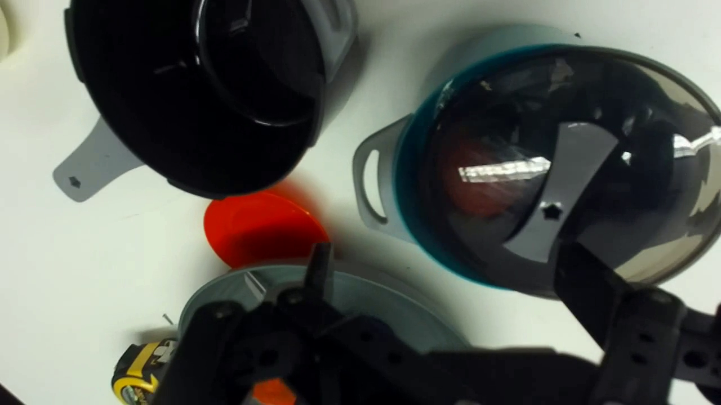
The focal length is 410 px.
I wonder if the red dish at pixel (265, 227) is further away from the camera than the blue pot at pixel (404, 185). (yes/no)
Yes
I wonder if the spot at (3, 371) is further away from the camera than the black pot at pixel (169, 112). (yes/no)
Yes
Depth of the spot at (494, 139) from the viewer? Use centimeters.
16.3 centimeters
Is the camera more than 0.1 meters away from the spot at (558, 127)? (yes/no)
Yes
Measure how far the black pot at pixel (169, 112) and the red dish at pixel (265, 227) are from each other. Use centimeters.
10.8 centimeters
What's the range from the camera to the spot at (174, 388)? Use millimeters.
84 millimeters
